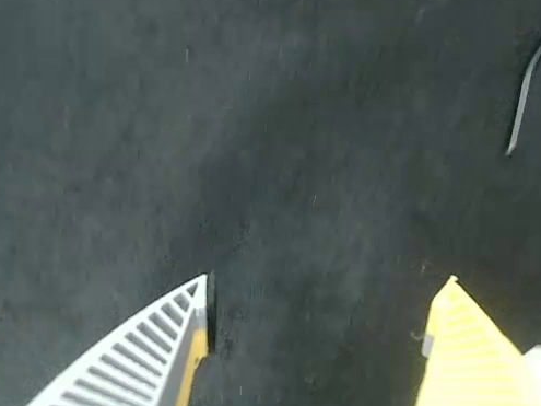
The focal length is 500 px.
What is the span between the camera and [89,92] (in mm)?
186

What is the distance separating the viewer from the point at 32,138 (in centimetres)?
18.1

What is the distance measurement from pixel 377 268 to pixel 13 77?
154 mm

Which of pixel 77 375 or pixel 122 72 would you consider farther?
pixel 122 72

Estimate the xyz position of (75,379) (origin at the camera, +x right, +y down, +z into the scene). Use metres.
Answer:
(-0.036, 0.033, 0.090)

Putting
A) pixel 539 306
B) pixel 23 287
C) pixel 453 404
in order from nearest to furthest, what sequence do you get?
pixel 453 404 < pixel 23 287 < pixel 539 306

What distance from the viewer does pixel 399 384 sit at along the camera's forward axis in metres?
0.181

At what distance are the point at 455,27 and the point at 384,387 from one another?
0.143m

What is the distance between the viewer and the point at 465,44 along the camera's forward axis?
20.7 cm

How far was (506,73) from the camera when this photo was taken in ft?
0.680

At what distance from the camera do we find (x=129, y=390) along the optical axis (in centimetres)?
9.0

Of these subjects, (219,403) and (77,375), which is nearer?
(77,375)

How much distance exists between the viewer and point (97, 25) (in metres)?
0.191

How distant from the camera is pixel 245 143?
19.0 centimetres

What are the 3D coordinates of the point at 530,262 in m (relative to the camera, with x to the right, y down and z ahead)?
(0.098, 0.022, 0.195)

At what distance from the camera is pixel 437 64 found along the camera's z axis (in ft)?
0.671

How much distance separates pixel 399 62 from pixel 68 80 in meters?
0.129

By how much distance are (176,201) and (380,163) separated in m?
0.079

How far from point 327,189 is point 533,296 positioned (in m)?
0.086

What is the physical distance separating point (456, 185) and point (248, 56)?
0.310 ft

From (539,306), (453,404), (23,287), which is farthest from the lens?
(539,306)

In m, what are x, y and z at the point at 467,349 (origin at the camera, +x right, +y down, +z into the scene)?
(0.040, 0.030, 0.105)
